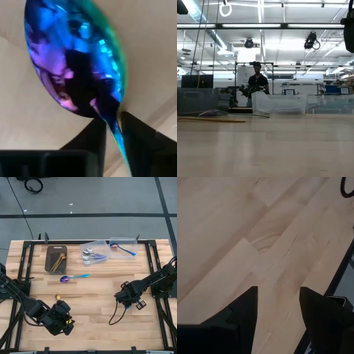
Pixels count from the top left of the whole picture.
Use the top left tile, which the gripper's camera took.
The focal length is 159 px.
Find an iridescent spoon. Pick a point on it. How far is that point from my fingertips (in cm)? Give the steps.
Where the fingertips would meet: at (116, 116), depth ≈ 10.9 cm
Iridescent spoon: at (75, 64), depth ≈ 8.5 cm
Forward = object depth - fingertip depth = 8.5 - 10.9 = -2.4 cm
Right of the fingertips ≈ -2.4 cm
Down from the fingertips ≈ -3.2 cm
Distance = √(forward² + right² + down²) = √((-2.4)² + (-2.4)² + (-3.2)²) = 4.7 cm
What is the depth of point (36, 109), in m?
0.102
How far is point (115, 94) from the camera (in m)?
0.093
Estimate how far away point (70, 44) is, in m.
0.081
